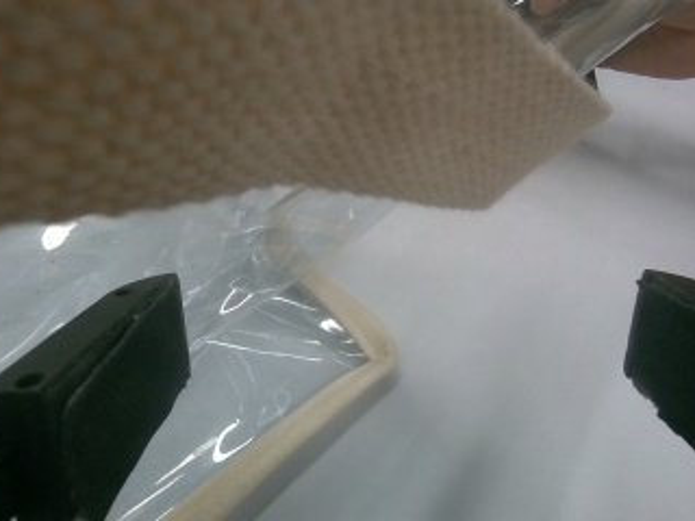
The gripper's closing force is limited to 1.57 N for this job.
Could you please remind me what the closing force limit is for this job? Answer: The closing force limit is 1.57 N.
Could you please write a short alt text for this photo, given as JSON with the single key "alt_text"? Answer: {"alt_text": "Close-up of a woven beige strap above clear plastic with beige edging on a white surface, between two black gripper fingers"}
distance camera the woven beige strap at column 224, row 98
No need to be exact. Answer: 0.04 m
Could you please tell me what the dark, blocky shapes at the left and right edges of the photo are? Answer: They are the two fingers of the gripper.
closer to camera: pixel column 333, row 413 or pixel column 591, row 118? Answer: pixel column 591, row 118
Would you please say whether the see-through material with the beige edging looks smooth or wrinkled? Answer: Wrinkled, with shiny creases
